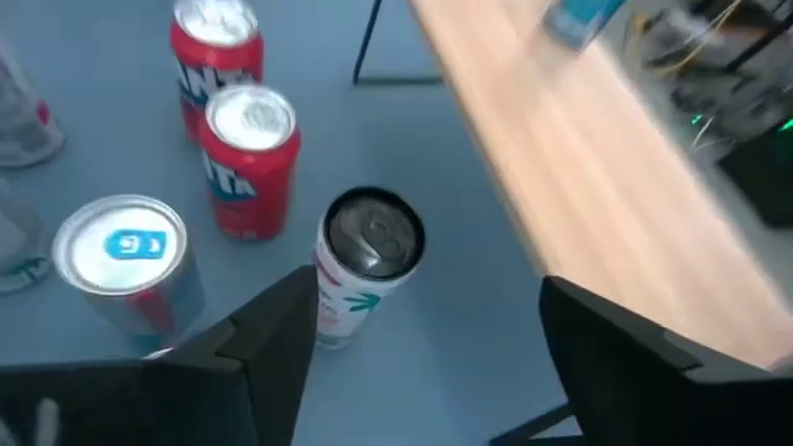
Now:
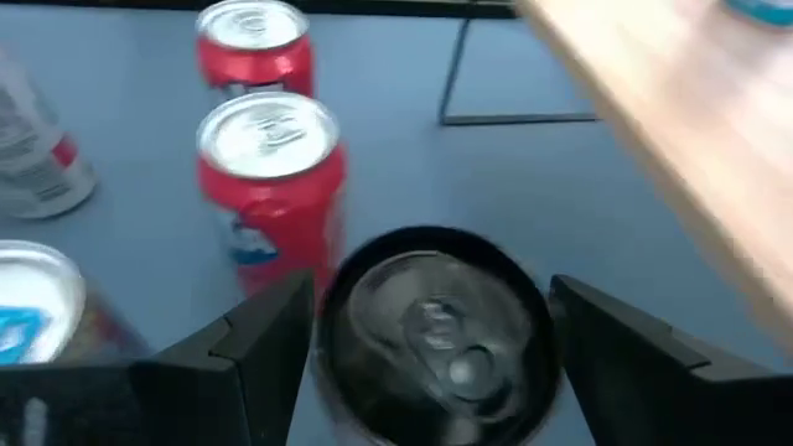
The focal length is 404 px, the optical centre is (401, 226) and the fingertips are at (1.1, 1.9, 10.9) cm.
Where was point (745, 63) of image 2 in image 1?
[546, 76]
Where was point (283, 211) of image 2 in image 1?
[265, 170]
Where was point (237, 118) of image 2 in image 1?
[228, 105]
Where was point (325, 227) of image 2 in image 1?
[288, 177]
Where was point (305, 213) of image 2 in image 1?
[278, 171]
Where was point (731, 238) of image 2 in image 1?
[523, 214]
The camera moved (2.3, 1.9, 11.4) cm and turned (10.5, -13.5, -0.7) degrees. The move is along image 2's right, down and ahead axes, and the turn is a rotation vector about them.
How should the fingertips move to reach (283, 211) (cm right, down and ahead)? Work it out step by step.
In image 1: (265, 170)
Lens distortion: small
With the camera's turn undone = (265, 170) rotated by (-10.5, 13.5, 0.7) degrees = (366, 245)
Parallax in x = 366 - 283 = 83 px
Pixels from centre = 366 - 401 = -35 px
Depth = (focal length × move right - pixels from centre × move ahead) / parallax = (404 × 2.3 - (-35) × 11.4) / 83 = (929.2 - (-399)) / 83 = 1328.2 / 83 = 16.0 cm
Right of the camera = (x - centre x) × depth / focal length = (283 - 401) × 16.0 / 404 = -4.7 cm
Down from the camera = (y - centre y) × depth / focal length = (211 - 226) × 16.0 / 404 = -0.6 cm
Offset = (right, down, depth) - fingertips = (-4.7, -0.6, 16.0) - (1.1, 1.9, 10.9) = (-5.8, -2.5, 5.1) cm
Between the fingers? no
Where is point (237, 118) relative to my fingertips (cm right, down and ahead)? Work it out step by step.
In image 1: (228, 105)
Lens distortion: small
With the camera's turn undone = (228, 105) rotated by (-10.5, 13.5, 0.7) degrees = (337, 186)
Parallax in x = 337 - 237 = 100 px
Pixels from centre = 337 - 401 = -64 px
Depth = (focal length × move right - pixels from centre × move ahead) / parallax = (404 × 2.3 - (-64) × 11.4) / 100 = (929.2 - (-729.6)) / 100 = 1658.8 / 100 = 16.6 cm
Right of the camera = (x - centre x) × depth / focal length = (237 - 401) × 16.6 / 404 = -6.7 cm
Down from the camera = (y - centre y) × depth / focal length = (118 - 226) × 16.6 / 404 = -4.4 cm
Offset = (right, down, depth) - fingertips = (-6.7, -4.4, 16.6) - (1.1, 1.9, 10.9) = (-7.8, -6.3, 5.7) cm
Between the fingers? no
